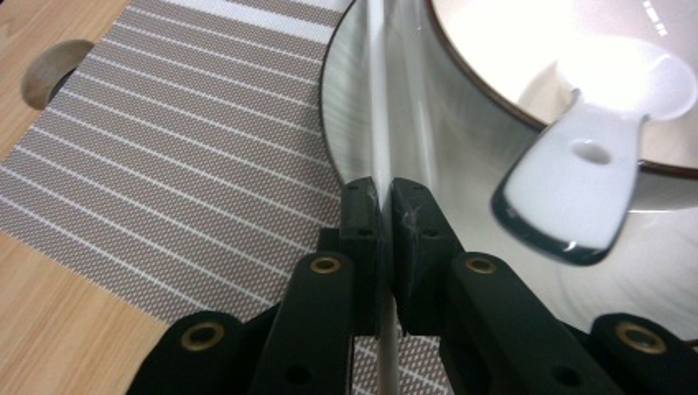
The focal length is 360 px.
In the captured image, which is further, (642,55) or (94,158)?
(94,158)

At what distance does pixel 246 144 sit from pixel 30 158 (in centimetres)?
11.8

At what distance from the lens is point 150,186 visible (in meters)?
0.169

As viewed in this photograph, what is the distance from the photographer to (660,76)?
0.120 meters

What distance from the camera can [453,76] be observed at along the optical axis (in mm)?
87

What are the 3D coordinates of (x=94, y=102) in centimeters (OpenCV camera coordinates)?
(-13.8, -5.2, 19.2)

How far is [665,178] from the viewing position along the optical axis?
0.070m

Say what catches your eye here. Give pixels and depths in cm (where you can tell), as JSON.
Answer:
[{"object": "grey plate", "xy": [437, 148], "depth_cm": 15.0}, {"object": "white bowl", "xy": [511, 50], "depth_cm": 13.3}, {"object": "white spoon", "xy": [575, 176], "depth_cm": 5.5}, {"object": "thin white chopstick", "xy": [377, 124]}]

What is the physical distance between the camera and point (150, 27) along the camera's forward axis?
0.207 meters

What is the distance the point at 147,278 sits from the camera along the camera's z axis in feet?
0.502

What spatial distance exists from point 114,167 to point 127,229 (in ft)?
0.118

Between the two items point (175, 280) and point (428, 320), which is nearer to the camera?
point (428, 320)

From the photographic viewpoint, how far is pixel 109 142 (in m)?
0.181

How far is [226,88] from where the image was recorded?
0.184 metres

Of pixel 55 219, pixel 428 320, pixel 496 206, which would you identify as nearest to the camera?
pixel 496 206

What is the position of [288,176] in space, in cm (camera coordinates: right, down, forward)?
(-2.7, -1.0, 16.1)

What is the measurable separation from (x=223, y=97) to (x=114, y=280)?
0.324ft

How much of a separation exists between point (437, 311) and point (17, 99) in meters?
0.254
